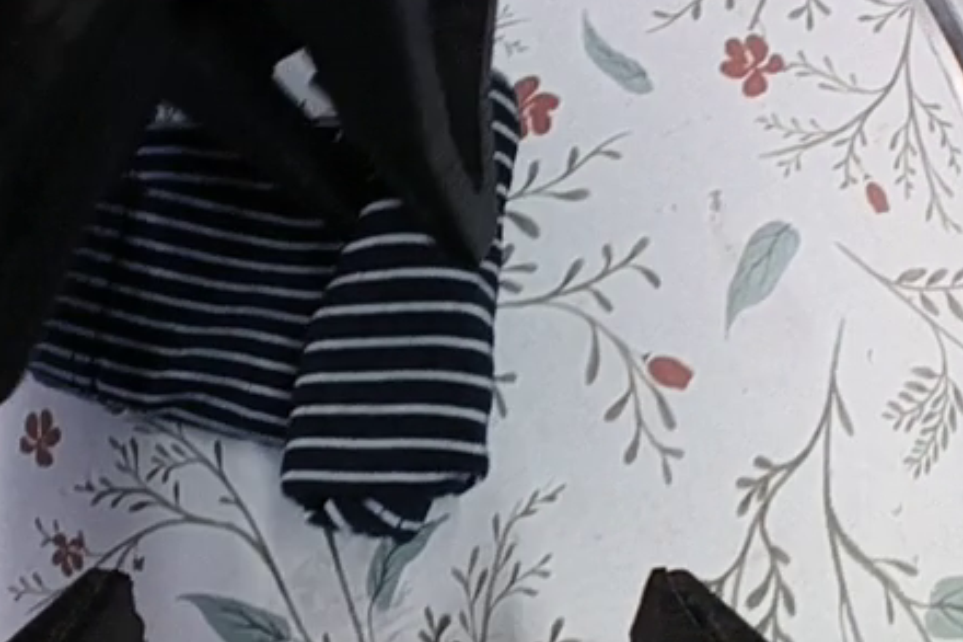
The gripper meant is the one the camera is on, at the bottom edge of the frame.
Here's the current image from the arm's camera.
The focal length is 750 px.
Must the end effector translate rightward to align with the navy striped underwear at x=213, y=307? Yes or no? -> no
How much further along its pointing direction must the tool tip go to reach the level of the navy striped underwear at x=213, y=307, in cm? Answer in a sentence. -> The axial distance from the jaws to the navy striped underwear at x=213, y=307 is 9.6 centimeters.
